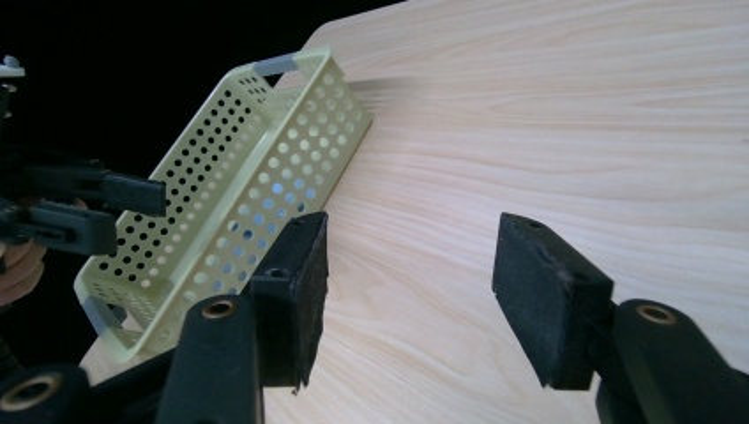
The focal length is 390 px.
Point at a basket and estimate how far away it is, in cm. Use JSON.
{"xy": [279, 135], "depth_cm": 30.7}
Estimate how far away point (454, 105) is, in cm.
33.2
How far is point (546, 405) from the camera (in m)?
0.182
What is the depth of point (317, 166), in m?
0.344
